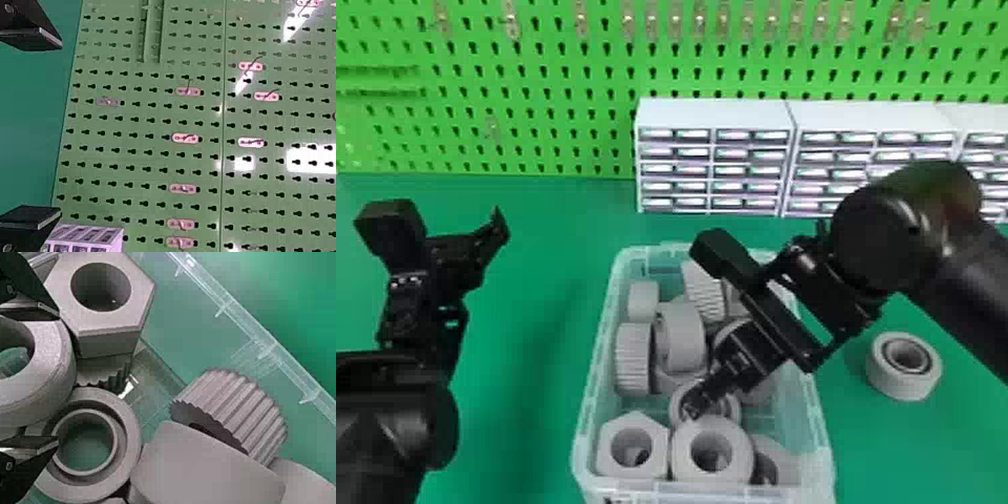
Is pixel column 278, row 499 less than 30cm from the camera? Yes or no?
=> yes
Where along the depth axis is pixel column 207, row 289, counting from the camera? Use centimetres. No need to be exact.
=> roughly 20cm
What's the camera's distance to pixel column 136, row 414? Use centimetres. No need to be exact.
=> roughly 29cm
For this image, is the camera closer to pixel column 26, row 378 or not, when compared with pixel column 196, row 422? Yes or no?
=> yes
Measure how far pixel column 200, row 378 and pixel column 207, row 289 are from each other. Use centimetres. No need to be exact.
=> roughly 8cm
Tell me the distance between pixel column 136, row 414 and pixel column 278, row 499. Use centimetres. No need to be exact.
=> roughly 17cm
